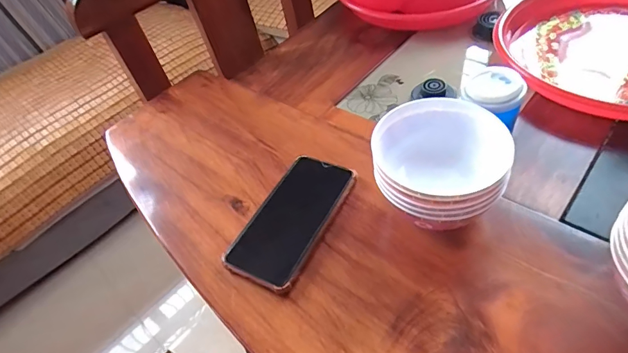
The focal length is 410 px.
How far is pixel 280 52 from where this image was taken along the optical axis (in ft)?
2.193

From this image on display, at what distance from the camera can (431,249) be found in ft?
1.242

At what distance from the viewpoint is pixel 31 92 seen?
1.417m

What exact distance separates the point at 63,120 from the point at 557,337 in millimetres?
1324

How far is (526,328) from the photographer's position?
0.316 meters

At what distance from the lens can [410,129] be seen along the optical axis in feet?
1.275

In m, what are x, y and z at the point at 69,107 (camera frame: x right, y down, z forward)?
(-0.736, -0.207, 1.240)

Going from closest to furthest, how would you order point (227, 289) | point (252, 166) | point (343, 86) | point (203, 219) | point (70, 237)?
point (227, 289) → point (203, 219) → point (252, 166) → point (343, 86) → point (70, 237)

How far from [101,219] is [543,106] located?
132.3 centimetres

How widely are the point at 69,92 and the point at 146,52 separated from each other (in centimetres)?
66.1

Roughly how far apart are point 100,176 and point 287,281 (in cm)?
101.3

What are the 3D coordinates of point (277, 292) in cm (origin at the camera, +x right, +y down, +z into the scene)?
(-3.2, 10.3, 36.6)

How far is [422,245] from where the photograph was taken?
38.3 centimetres

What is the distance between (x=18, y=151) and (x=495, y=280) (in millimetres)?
1287

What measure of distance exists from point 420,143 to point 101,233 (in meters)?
1.296

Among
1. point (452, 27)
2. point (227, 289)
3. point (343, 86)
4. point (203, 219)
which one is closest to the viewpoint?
point (227, 289)

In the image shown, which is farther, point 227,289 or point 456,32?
point 456,32

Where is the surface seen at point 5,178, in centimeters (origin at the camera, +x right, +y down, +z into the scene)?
(-83.1, 0.6, 111.2)

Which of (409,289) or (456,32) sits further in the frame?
(456,32)

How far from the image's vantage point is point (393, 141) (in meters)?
0.389

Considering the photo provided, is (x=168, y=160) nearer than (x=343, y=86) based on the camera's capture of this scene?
Yes

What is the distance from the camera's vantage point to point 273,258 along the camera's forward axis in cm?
38.3

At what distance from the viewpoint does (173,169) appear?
51.1 cm
